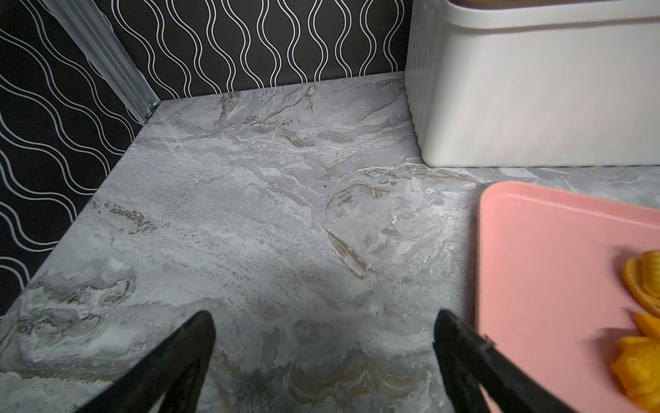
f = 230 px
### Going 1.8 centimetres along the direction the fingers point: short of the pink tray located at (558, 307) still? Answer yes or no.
Yes.

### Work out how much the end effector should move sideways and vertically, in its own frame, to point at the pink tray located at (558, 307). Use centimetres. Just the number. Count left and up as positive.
-15.4, -4.2

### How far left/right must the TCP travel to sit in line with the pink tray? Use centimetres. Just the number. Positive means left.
-15.4

